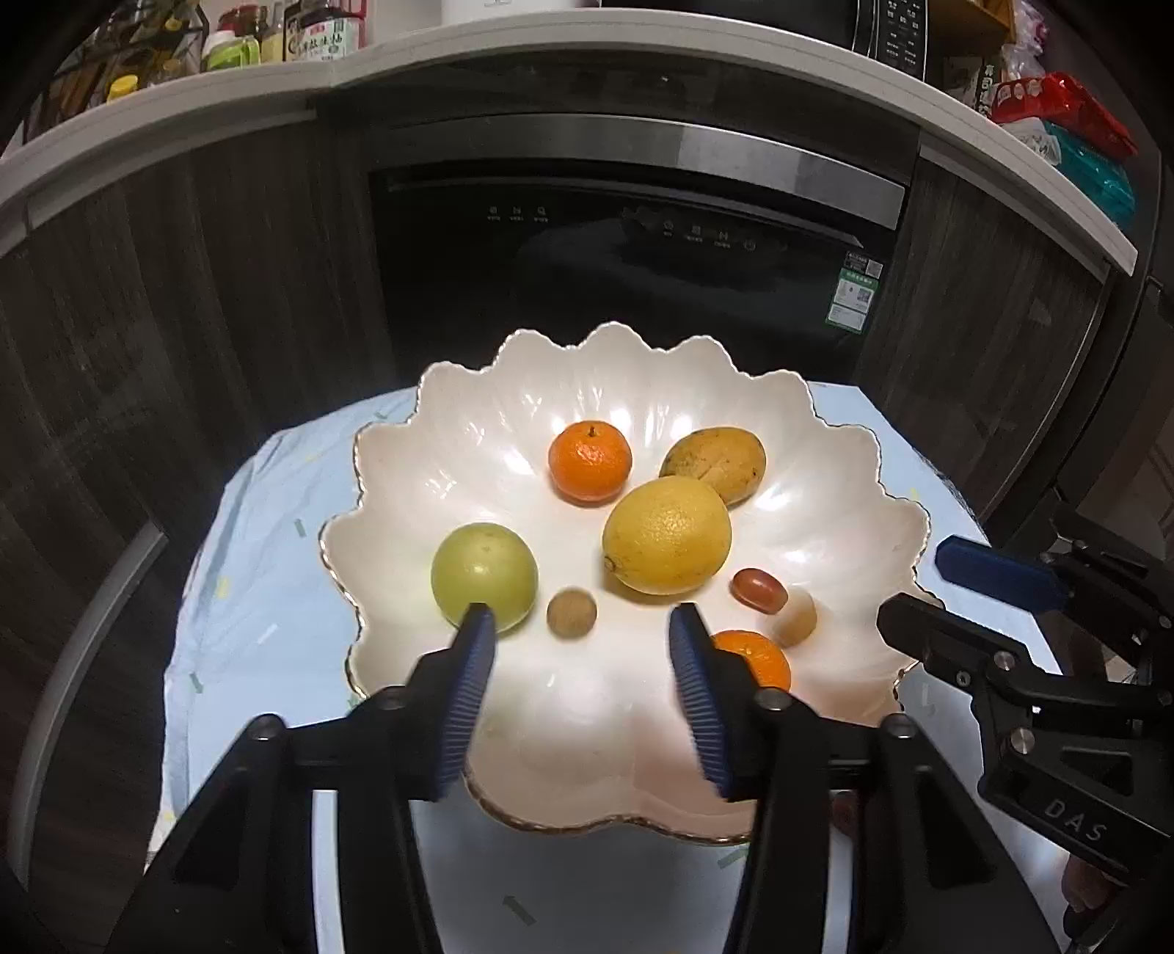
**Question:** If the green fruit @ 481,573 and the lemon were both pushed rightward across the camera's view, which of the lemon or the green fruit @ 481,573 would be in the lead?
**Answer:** the lemon

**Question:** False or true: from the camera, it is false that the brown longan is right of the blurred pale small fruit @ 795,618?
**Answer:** true

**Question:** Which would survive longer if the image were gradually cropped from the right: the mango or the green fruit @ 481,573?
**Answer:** the green fruit

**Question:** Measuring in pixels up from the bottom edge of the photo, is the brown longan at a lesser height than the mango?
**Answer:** yes

